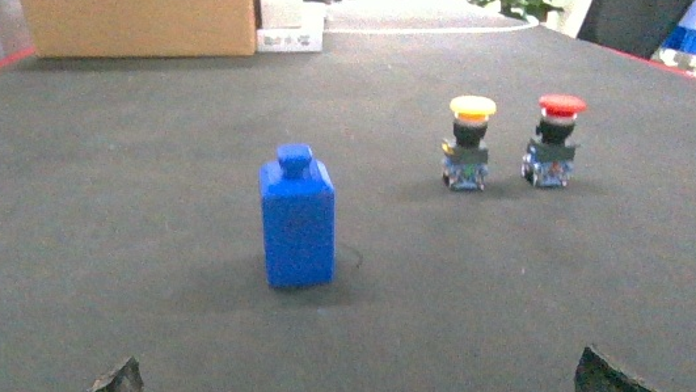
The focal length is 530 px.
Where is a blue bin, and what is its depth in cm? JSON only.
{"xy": [294, 182], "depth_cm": 33.7}
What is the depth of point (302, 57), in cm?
108.9
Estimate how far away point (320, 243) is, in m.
0.353
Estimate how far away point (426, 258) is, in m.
0.396
